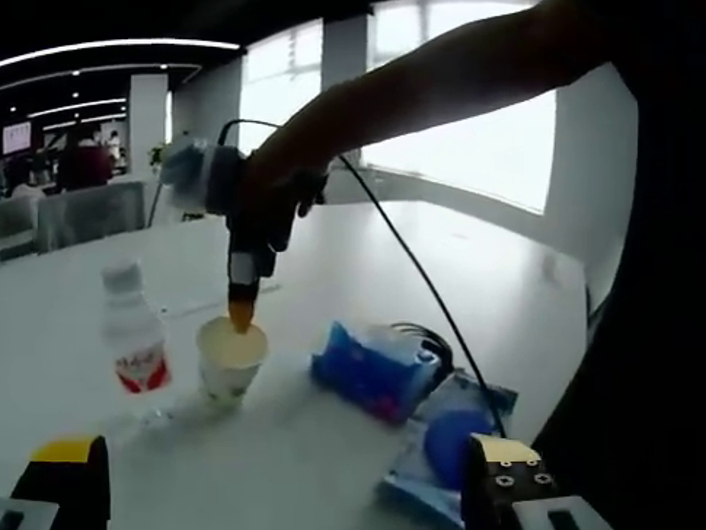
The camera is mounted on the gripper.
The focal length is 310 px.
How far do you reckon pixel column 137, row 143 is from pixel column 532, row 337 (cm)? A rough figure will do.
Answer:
540 cm
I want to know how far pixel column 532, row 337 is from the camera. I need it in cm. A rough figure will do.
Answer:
53 cm
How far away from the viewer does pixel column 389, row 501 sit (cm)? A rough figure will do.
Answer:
22 cm
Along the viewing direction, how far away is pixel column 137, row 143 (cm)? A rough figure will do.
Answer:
379 cm
